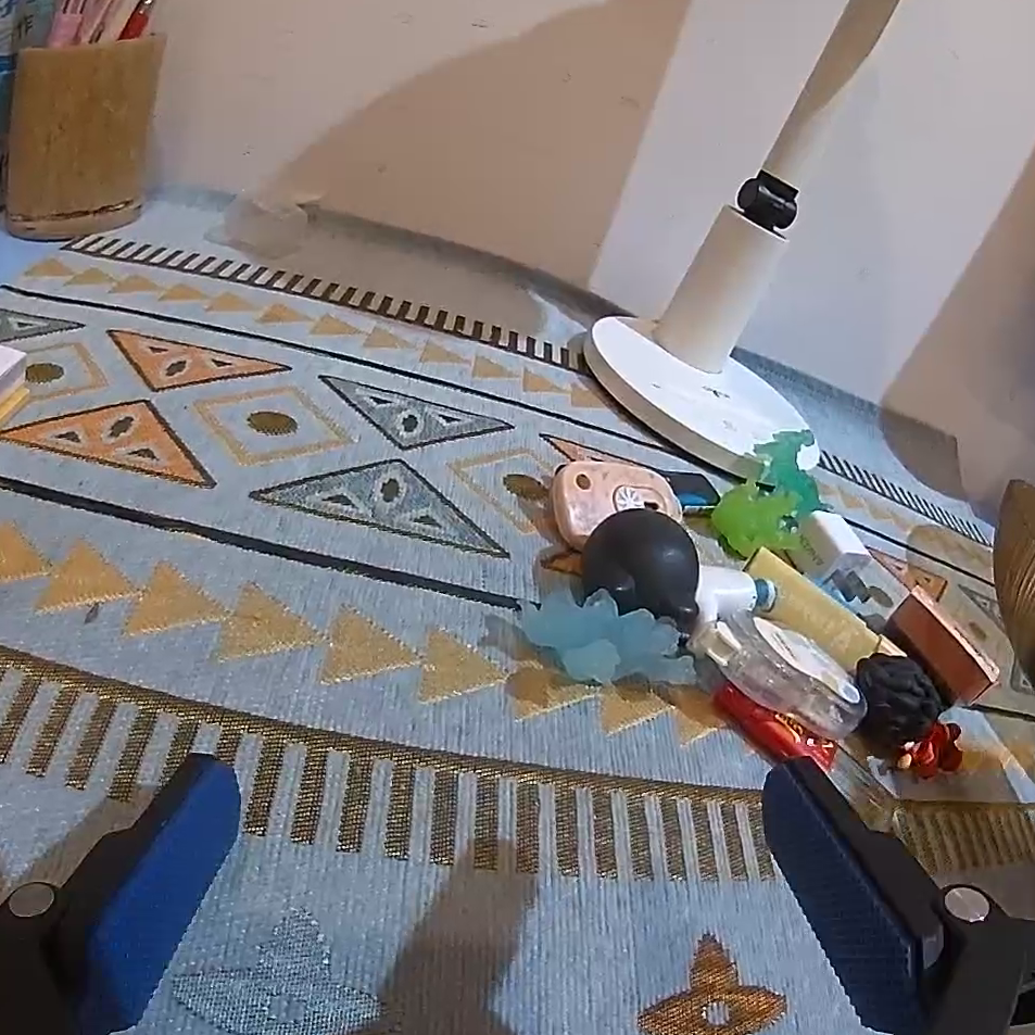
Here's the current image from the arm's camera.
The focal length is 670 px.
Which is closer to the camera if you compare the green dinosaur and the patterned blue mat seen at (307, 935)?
The patterned blue mat.
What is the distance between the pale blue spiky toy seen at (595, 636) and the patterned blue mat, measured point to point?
10.7 cm.
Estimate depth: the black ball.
19.7 cm.
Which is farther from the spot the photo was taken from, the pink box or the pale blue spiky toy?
The pink box.
